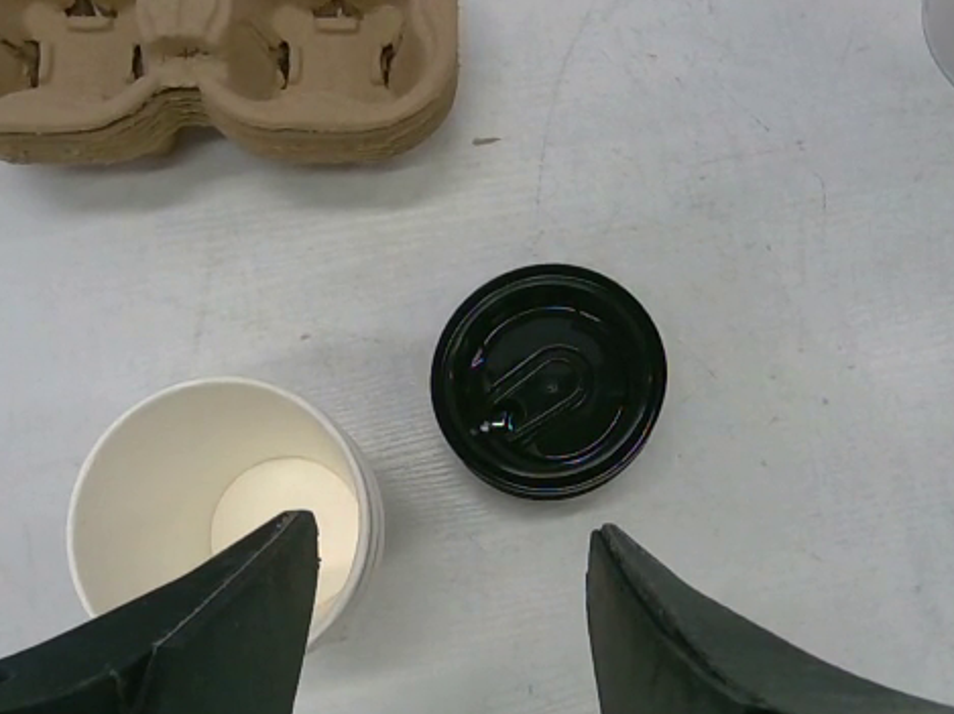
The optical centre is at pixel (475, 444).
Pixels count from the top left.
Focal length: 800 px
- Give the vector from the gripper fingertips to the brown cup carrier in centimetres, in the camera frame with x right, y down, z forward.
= -17.7, -18.7, 19.5
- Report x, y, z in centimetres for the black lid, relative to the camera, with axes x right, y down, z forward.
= 3.0, -3.2, 31.8
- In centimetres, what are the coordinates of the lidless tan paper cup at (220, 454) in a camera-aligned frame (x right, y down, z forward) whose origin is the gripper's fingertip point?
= -8.6, -1.4, 13.7
